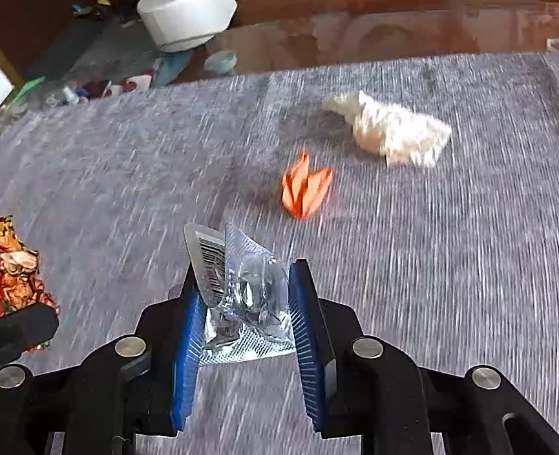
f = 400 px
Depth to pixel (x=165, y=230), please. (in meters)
0.347 m
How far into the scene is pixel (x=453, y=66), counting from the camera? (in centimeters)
35.4 cm
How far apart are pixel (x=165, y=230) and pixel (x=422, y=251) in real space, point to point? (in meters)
0.218 m
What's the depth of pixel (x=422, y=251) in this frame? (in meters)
0.269 m
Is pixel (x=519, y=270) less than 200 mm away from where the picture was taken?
no
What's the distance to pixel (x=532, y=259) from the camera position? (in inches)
9.4 in
